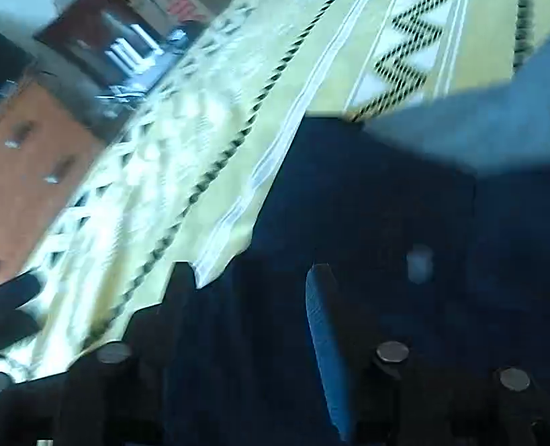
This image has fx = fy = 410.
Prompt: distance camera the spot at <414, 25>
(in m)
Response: 0.425 meters

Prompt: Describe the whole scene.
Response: A dark blue cloth lies on a pale yellow fabric patterned with dark zigzags and white stripes. Dark gripper parts show along the bottom edge, and a brown wooden piece of furniture is blurry at the upper left. The picture is tilted and somewhat out of focus.

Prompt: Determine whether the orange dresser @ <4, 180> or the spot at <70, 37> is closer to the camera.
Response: the orange dresser @ <4, 180>

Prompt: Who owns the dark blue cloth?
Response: Can't tell from the photo.

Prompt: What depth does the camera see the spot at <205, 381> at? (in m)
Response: 0.300 meters

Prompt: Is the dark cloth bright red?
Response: No, it is dark blue.

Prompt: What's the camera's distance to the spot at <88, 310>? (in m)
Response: 0.512 meters

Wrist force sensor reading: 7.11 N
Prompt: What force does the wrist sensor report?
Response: 7.11 N

